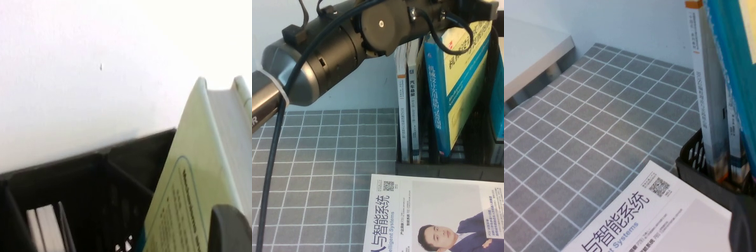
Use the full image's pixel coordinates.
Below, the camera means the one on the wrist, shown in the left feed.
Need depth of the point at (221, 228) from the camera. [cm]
The point at (221, 228) is at a depth of 9.1 cm.

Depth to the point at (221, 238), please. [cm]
Relative to the camera, the point at (221, 238) sits at a depth of 8.5 cm.

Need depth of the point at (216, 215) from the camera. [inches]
The camera is separated from the point at (216, 215) by 3.9 in.

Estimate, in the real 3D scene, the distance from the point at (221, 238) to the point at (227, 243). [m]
Going straight from the point at (221, 238) to the point at (227, 243) covers 0.003 m.

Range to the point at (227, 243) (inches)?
The camera sees the point at (227, 243) at a depth of 3.2 in.

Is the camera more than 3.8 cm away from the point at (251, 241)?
Yep.

